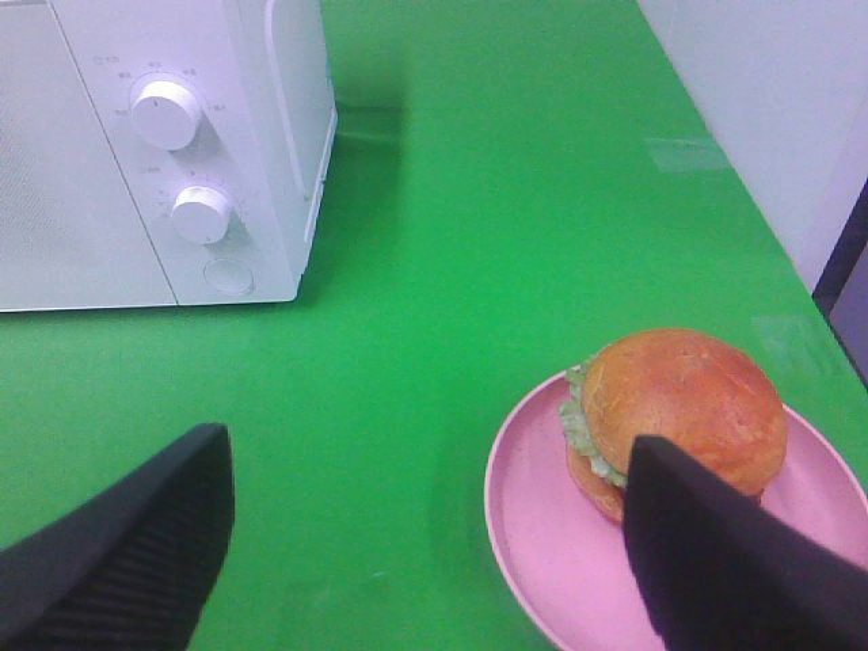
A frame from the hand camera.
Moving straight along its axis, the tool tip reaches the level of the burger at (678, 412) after 183 millimetres.
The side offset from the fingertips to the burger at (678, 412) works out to 121 millimetres to the right.
